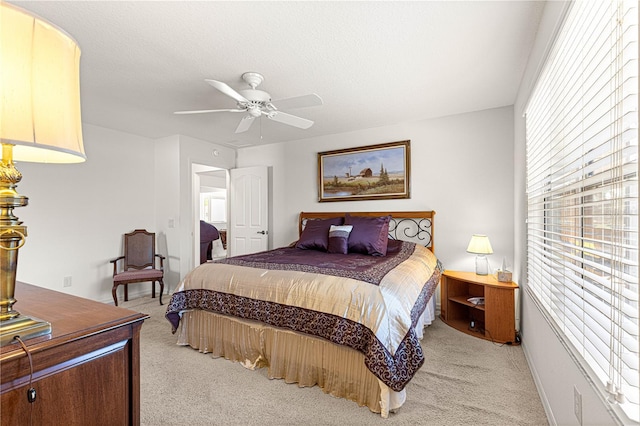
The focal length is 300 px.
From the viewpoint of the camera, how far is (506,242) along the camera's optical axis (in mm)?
3467

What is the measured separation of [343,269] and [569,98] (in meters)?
1.75

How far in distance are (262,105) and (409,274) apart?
6.35 ft

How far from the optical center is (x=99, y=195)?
167 inches

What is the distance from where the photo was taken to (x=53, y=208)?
12.4ft

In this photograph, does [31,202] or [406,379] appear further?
[31,202]

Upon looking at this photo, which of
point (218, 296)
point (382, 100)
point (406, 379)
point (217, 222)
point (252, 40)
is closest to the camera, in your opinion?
point (406, 379)

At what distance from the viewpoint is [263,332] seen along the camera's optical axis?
2383mm

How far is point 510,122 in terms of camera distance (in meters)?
3.46

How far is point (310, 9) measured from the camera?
6.09 ft

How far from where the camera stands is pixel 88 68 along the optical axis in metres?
2.54

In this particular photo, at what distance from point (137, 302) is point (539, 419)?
15.1 feet

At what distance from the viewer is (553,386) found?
1.72 m

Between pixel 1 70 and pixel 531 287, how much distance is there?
3.14 m

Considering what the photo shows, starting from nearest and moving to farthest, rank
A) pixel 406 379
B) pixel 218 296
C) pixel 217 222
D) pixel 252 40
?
pixel 406 379
pixel 252 40
pixel 218 296
pixel 217 222

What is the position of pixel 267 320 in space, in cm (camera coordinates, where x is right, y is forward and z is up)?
(-40, 231, -82)

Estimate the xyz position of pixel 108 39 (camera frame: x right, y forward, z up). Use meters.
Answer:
(-1.50, 2.15, 1.23)

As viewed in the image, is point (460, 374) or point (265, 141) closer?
point (460, 374)

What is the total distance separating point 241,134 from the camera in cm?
466

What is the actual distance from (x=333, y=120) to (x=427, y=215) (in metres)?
1.73

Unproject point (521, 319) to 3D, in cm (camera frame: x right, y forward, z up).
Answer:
(197, 296, -104)

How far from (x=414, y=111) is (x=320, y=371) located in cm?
303
